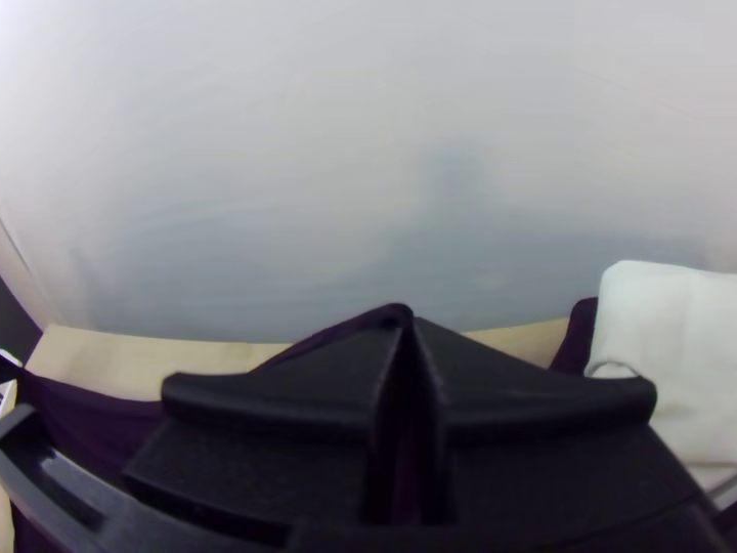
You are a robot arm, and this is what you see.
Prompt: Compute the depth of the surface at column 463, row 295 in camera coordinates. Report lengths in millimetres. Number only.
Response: 448

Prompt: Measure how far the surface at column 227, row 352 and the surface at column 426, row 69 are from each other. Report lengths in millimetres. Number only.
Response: 356

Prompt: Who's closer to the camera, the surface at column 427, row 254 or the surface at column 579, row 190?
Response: surface at column 579, row 190

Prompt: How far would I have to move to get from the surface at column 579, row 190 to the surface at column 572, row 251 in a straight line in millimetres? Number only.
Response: 84

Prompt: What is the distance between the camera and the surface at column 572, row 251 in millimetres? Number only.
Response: 380

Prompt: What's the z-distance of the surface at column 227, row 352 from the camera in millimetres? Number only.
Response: 369

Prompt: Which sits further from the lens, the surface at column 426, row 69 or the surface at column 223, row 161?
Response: surface at column 223, row 161

